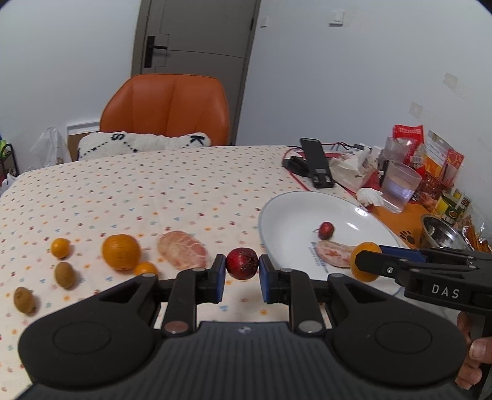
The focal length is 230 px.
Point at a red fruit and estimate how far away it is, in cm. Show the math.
Location: (241, 261)
Edge pixels: (242, 247), (242, 280)
Span in the image = 280 - 247 = 33 px
True span ≈ 2.2 cm
Depth = focal length * true span / span in the image = 230 * 2.2 / 33 = 15.3 cm
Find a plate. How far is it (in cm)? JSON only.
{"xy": [289, 218], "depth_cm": 31.9}
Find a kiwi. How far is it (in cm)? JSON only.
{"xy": [64, 271], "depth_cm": 17.2}
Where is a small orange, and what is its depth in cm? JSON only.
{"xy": [60, 246], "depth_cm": 19.8}
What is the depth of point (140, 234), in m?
0.268
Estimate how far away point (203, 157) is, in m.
0.487
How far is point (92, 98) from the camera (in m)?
1.200
